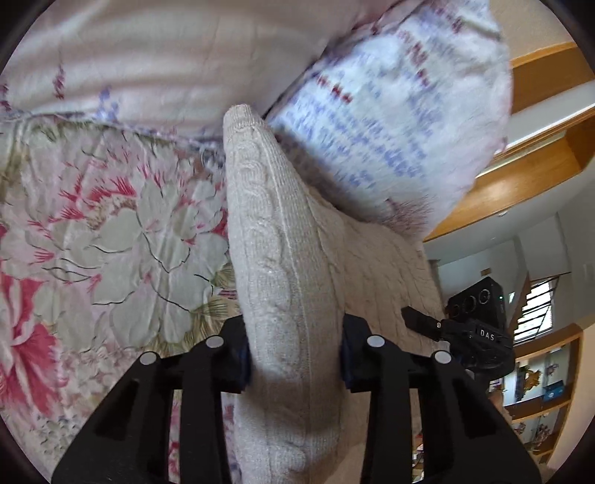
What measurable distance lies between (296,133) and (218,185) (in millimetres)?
78

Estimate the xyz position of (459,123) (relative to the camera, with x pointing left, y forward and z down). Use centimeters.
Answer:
(-18.3, 17.6, -13.4)

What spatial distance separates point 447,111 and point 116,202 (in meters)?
0.301

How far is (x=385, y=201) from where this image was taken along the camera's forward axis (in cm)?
24.4

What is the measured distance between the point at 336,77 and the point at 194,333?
0.210 metres

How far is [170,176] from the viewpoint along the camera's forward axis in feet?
0.497

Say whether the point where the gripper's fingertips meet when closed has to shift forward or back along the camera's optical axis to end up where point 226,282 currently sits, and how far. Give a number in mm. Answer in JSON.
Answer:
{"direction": "forward", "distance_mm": 33}

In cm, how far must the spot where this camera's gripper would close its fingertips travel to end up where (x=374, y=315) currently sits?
6.8

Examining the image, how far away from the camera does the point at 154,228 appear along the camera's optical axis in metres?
0.136

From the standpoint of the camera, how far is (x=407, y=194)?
240 millimetres

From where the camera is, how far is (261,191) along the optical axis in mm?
104

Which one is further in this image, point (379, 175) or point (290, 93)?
point (379, 175)

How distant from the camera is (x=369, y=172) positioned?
0.204 m

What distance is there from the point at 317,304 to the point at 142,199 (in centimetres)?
13.9

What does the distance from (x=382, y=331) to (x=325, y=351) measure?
9.5 centimetres

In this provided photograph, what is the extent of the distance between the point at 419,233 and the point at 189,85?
0.361 meters

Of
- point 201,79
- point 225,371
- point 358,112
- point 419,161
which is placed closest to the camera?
point 225,371

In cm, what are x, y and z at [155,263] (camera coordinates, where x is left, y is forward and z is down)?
(9.5, 13.2, 1.4)

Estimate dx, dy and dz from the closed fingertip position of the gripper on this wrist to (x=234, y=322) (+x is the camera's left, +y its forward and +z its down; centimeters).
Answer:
(2.6, -4.0, -0.1)

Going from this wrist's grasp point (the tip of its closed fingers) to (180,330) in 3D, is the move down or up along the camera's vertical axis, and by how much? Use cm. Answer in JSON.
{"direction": "down", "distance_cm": 2.4}

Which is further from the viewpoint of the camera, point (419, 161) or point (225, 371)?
point (419, 161)

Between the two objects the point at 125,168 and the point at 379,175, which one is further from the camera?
the point at 379,175

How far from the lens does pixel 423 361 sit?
0.217ft

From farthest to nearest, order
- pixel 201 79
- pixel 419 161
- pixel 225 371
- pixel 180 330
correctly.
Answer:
pixel 419 161, pixel 180 330, pixel 201 79, pixel 225 371

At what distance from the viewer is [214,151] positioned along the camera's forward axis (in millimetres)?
183

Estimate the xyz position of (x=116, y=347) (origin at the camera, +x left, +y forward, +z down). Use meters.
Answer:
(0.111, 0.097, 0.065)

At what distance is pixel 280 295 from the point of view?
0.081 m
